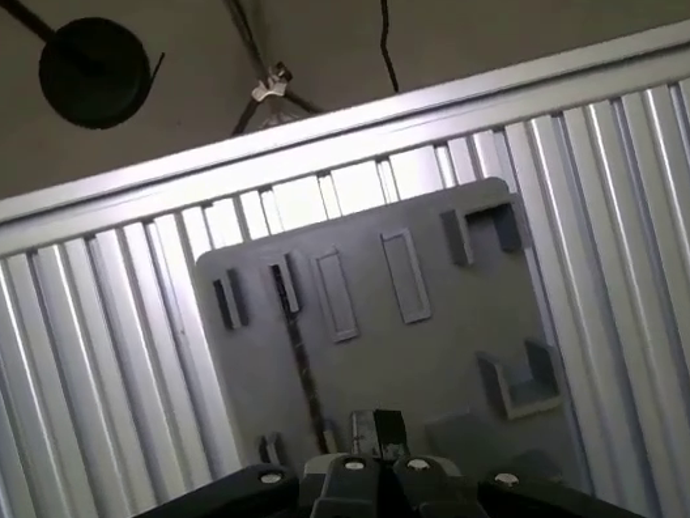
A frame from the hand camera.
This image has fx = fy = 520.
The distance between the camera and the surface at [216, 285] comes out to 308 millimeters.
A string stretched from the surface at [596, 37] to the tray at [435, 344] would measure 1128 millimeters.
Relative to the camera, the tray at [435, 344] sits at a depth of 332 millimeters.
